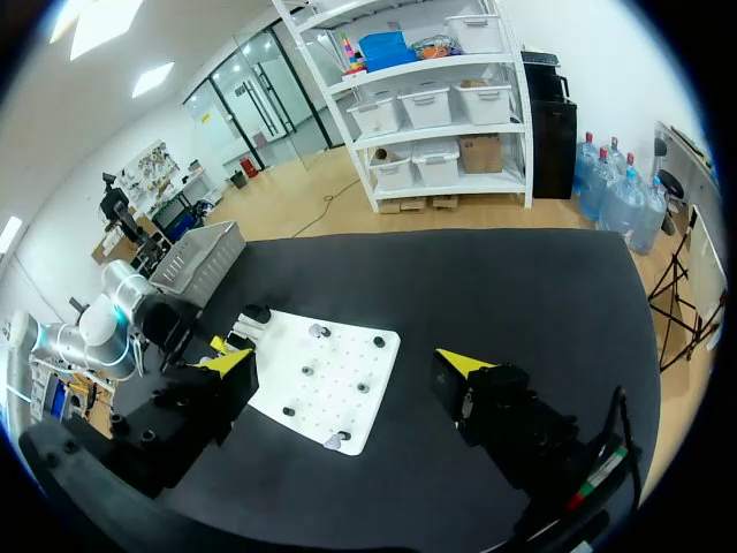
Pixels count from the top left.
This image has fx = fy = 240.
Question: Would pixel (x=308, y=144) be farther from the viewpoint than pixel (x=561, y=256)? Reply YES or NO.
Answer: YES

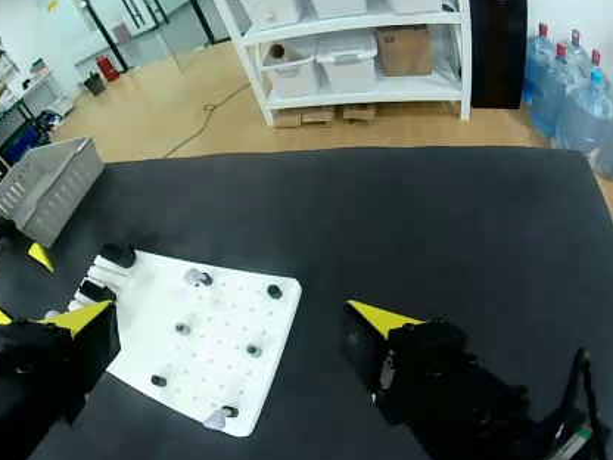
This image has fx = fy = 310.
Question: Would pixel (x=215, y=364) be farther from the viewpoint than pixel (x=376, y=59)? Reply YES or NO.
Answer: NO

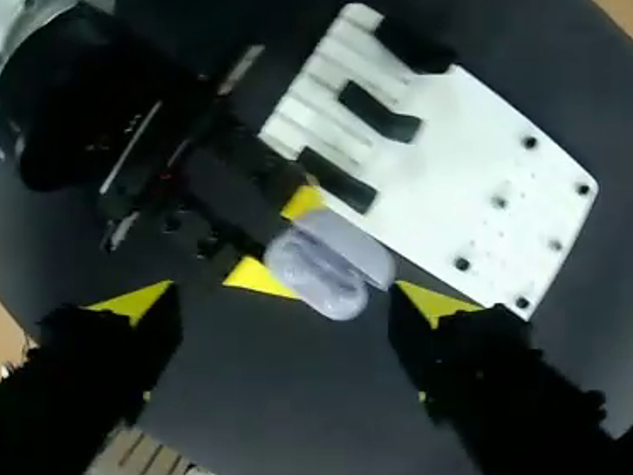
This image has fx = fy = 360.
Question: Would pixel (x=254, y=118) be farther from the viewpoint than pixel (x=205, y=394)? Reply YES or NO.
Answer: NO

